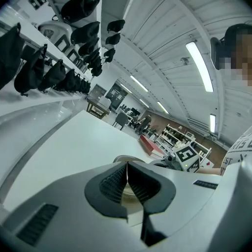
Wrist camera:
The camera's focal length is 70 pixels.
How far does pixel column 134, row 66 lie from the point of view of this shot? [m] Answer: 2.880 metres.
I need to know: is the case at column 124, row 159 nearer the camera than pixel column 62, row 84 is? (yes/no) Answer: Yes.
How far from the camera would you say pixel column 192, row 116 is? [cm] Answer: 319.6 centimetres.
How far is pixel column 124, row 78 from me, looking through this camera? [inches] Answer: 157.4 inches.
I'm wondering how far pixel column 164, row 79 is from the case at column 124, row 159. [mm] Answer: 3178 millimetres.
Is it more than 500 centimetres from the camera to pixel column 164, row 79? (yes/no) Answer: No.
